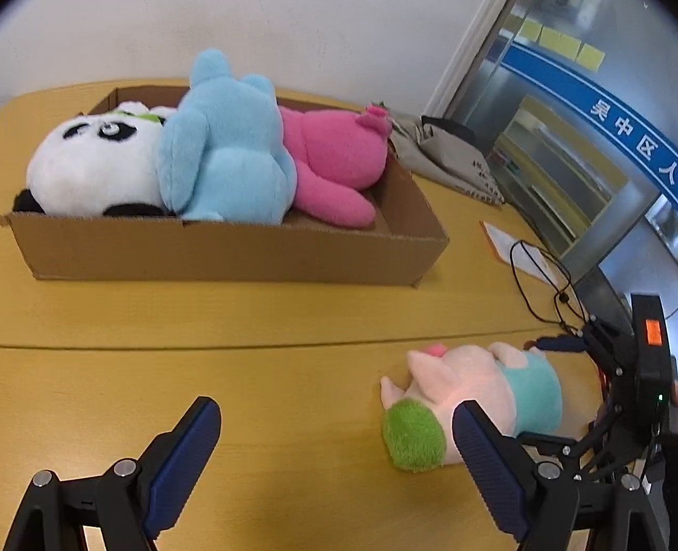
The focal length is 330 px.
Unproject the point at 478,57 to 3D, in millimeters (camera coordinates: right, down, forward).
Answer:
(439, -705, 787)

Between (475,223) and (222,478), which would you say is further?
(475,223)

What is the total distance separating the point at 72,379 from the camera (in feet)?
0.596

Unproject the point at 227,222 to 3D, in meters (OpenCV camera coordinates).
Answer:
(-0.085, -0.042, 0.238)

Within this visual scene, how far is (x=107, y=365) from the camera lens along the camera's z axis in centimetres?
20.3

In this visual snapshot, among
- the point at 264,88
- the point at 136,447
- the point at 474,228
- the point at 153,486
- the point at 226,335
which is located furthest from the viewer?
the point at 474,228

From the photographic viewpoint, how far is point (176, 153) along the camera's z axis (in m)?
0.211

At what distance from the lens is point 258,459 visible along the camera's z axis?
0.664ft

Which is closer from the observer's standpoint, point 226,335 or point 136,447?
point 136,447

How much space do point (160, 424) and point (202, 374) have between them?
5.3 cm

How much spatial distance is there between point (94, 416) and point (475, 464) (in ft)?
0.813

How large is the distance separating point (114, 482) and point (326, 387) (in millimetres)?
218

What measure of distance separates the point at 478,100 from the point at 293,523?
45.49 inches

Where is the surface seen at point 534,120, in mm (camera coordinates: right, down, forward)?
(543, -449, 715)

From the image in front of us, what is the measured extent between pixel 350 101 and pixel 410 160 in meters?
0.398

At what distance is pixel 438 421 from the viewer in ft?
0.652

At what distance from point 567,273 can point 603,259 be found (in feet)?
0.338

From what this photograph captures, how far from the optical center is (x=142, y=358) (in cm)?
22.0

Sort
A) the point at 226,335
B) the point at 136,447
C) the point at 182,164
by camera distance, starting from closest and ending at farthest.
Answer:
1. the point at 136,447
2. the point at 182,164
3. the point at 226,335

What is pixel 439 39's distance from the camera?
0.748 m

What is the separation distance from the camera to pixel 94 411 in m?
0.175

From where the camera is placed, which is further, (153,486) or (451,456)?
(451,456)

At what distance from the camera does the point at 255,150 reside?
0.861 ft
